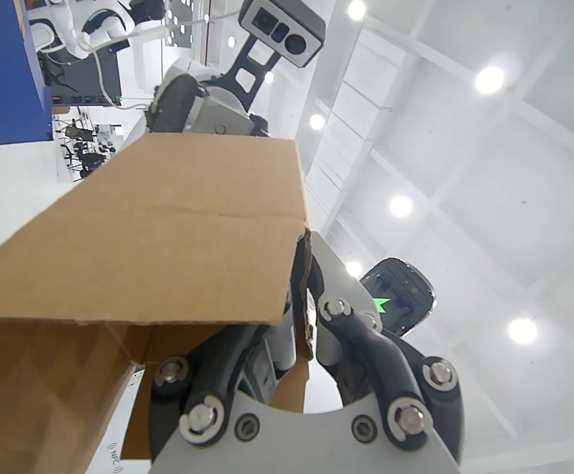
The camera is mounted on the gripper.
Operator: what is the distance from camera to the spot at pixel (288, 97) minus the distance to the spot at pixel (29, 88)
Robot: 29.1ft
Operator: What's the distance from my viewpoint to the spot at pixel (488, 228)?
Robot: 21.7ft
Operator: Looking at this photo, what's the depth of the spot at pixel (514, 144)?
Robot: 19.1ft
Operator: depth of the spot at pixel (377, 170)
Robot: 28.0ft
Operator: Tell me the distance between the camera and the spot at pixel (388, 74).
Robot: 24.2ft
